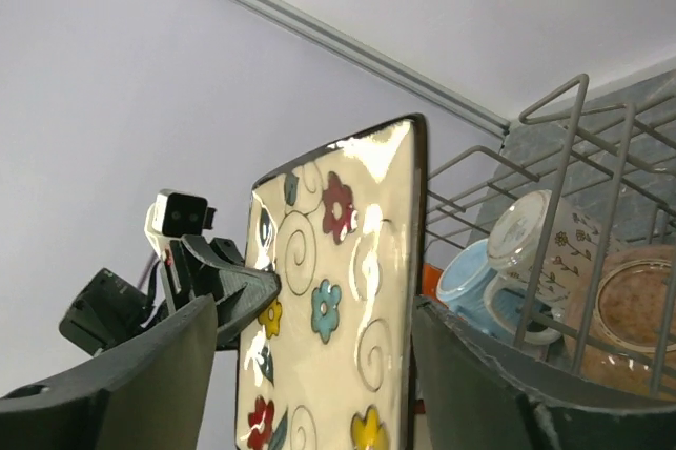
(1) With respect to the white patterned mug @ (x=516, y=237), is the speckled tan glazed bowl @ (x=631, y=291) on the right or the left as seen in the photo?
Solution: right
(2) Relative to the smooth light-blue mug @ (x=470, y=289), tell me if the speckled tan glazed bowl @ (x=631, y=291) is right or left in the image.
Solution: right
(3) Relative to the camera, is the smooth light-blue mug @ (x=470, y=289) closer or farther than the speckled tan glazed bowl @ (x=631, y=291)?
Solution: farther
